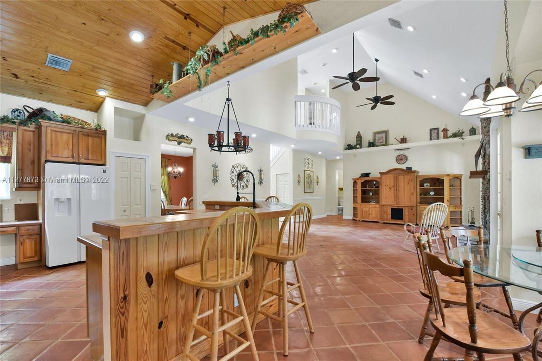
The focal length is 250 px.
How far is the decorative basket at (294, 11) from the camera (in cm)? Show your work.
Edge pixels: (277, 17), (307, 10)
Physical size: about 27.1 cm
Size in pixels = sqrt((307 - 277)^2 + (17 - 10)^2) = 31 px
Depth = focal length * physical size / size in pixels = 250 * 27.1 / 31 = 218.5 cm
